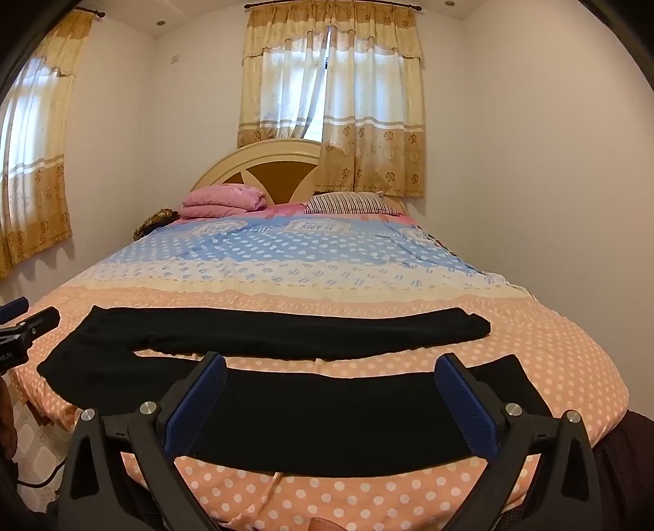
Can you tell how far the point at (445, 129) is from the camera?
1.71 meters
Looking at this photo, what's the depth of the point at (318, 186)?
1.88 meters
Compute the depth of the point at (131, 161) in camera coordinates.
1.63 meters
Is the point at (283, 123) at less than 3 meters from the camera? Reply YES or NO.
YES
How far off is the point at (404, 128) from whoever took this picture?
1.71 meters
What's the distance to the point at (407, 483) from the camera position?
0.18 meters
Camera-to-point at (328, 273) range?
0.69 meters
